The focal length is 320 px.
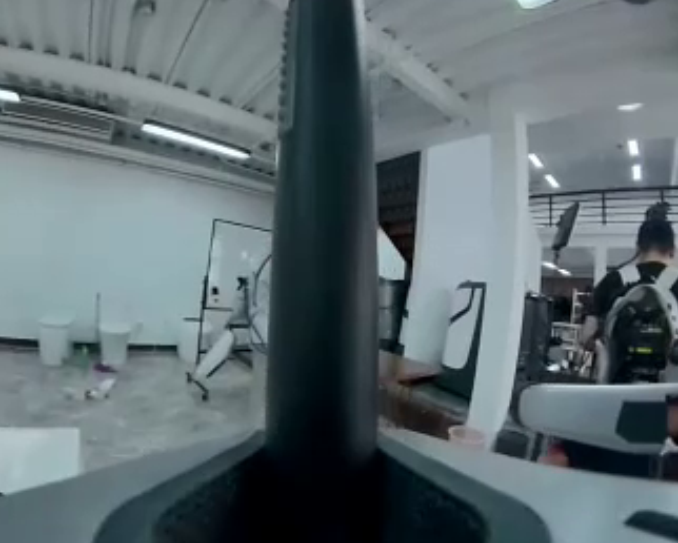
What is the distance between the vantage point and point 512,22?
1523 millimetres

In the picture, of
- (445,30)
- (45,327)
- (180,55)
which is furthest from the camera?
(45,327)

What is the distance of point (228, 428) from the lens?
7.166ft

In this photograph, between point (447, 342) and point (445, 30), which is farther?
point (447, 342)

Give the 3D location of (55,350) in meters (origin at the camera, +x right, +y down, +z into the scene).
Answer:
(-2.895, 0.813, 2.498)

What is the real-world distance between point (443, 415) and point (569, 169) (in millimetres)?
4955

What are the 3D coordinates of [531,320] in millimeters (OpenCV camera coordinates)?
(1694, 426, 2573)

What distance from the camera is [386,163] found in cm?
362.8

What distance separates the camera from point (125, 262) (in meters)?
3.520

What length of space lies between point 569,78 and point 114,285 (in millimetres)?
4990

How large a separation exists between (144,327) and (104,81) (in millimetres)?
2940

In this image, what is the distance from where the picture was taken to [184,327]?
3.800 metres

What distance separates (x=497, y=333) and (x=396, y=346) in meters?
1.965

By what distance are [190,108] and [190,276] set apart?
7.528 ft

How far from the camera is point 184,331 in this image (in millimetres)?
3779

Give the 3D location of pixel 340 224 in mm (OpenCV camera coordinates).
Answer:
(0, -11, 75)

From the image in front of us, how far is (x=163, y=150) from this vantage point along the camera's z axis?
3751 mm

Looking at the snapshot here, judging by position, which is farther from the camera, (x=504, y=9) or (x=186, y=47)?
(x=186, y=47)

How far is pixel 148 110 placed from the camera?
2838 millimetres

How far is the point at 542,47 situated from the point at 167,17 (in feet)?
8.184

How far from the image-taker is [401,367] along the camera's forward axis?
191.3 centimetres

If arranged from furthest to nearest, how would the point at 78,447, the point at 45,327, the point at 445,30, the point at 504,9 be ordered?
the point at 45,327, the point at 445,30, the point at 504,9, the point at 78,447

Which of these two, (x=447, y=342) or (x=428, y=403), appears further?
(x=447, y=342)
